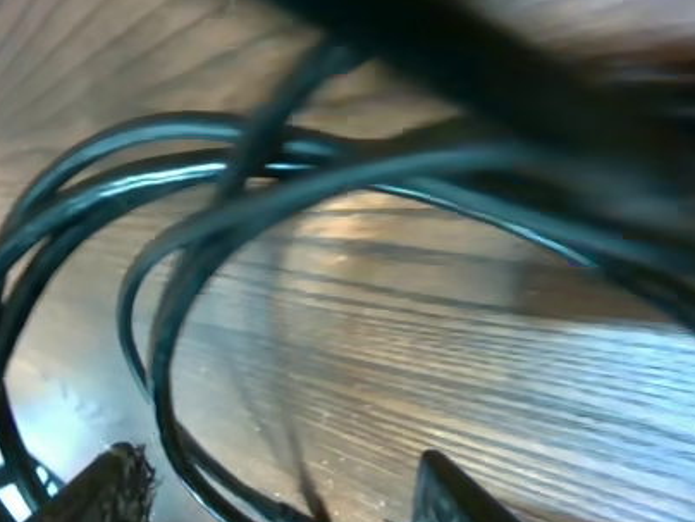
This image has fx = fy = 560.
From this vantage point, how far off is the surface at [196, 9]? That's 11.0 centimetres.
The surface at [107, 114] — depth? That's 15.1 centimetres.
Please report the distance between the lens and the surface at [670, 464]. It's roughly 10.2 centimetres from the lens.
